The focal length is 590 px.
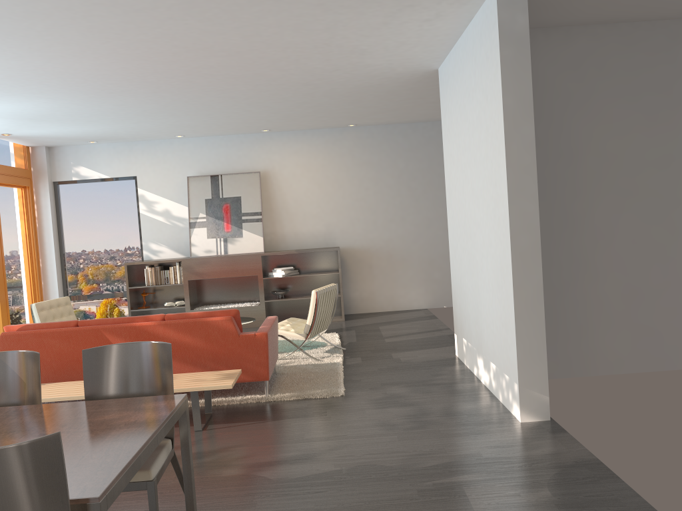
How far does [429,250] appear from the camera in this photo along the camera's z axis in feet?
32.8

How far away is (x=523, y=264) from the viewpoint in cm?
427

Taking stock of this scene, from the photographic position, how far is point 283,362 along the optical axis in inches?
257

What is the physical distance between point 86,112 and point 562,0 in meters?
5.62

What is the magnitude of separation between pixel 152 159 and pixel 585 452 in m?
8.22

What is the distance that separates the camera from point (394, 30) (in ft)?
16.5

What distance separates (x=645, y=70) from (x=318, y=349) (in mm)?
4524

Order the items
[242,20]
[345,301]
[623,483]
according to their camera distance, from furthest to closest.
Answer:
[345,301], [242,20], [623,483]

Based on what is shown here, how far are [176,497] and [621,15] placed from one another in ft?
16.6

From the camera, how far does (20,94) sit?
20.5 feet

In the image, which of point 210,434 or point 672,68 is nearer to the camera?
point 210,434

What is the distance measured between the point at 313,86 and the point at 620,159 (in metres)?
3.40

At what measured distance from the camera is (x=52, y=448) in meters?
1.79

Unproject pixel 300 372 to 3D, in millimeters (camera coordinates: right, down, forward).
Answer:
(-417, 1264, 6119)

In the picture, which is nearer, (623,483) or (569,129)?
(623,483)

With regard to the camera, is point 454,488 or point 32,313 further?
point 32,313

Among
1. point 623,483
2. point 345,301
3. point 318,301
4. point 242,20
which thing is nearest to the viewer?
point 623,483

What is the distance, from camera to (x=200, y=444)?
432 cm

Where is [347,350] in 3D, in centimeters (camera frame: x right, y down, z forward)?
(8, 122, 715)

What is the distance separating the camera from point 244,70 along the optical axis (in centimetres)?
596

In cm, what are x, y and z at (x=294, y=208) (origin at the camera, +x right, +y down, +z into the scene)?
(-79, -70, 994)

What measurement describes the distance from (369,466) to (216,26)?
11.3 feet

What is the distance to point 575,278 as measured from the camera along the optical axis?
5331 mm
